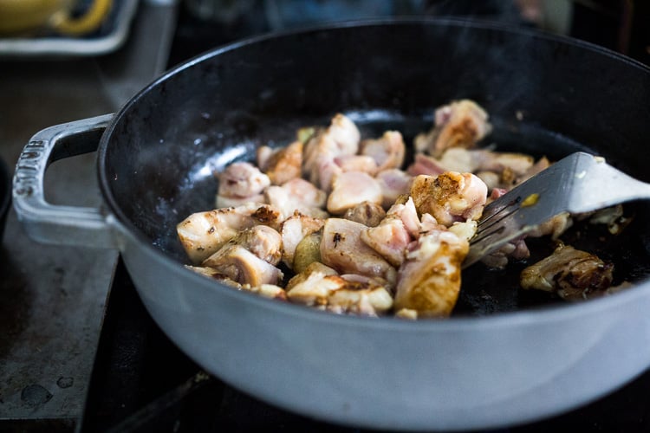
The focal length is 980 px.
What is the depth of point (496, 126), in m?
0.65
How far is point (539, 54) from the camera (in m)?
0.62
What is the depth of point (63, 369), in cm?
53.7
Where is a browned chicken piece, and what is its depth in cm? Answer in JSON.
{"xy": [338, 292], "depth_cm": 44.3}
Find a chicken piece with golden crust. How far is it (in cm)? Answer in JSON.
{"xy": [221, 228], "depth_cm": 52.8}
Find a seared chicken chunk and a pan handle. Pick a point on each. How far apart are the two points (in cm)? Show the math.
Seared chicken chunk: pixel (353, 191), depth: about 56.0 cm
Pan handle: pixel (34, 193), depth: about 43.5 cm
Difference in the image plane: about 14.5 cm
Depth difference = 56.0 - 43.5 = 12.5 cm
Total distance = sqrt(difference in the image plane^2 + depth difference^2) = sqrt(14.5^2 + 12.5^2) = 19.1 cm
